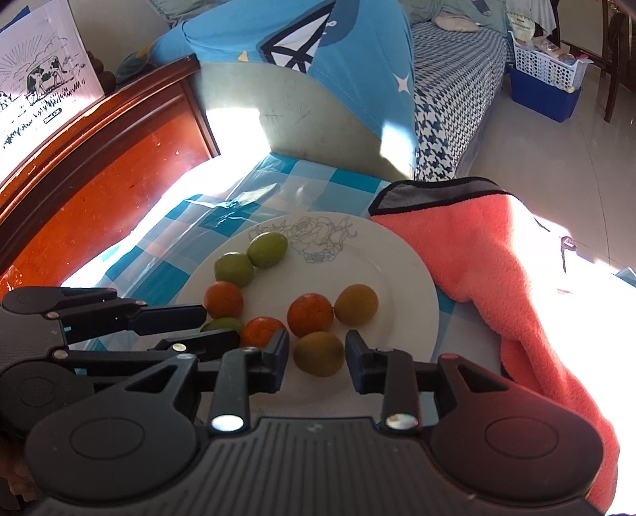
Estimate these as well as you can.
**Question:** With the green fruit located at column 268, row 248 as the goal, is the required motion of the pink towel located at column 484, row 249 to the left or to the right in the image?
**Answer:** Left.

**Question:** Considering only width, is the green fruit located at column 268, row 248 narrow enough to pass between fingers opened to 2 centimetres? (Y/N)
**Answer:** N.

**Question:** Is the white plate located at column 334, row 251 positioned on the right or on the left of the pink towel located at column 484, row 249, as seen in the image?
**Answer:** Left.

